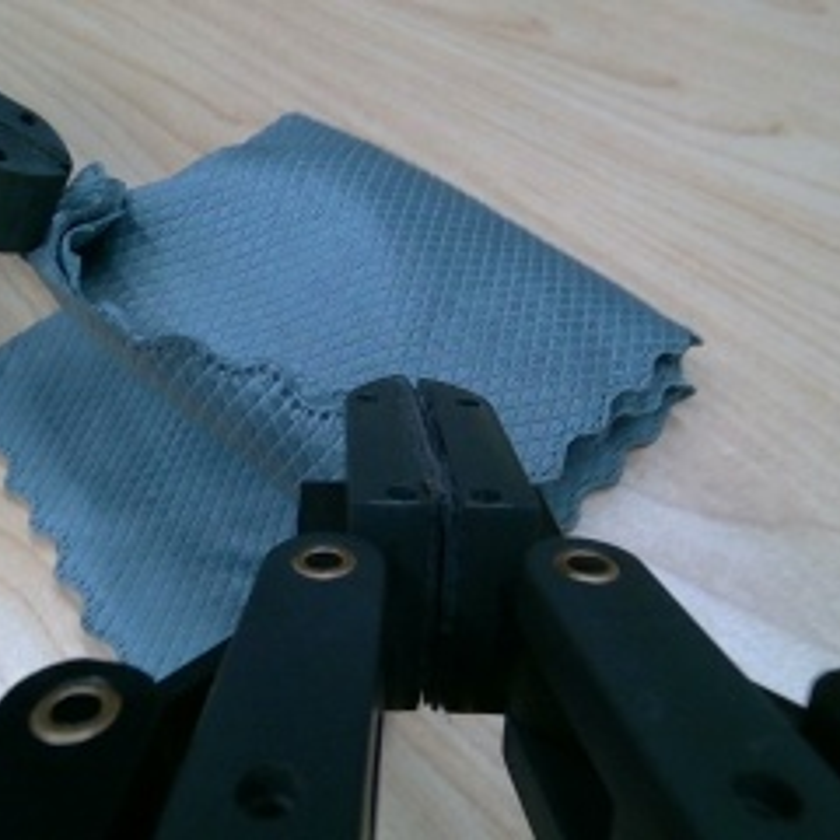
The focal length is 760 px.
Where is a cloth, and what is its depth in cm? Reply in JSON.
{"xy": [264, 281], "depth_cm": 15.3}
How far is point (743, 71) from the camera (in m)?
0.22
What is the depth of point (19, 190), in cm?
14.0
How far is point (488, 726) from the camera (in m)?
0.13
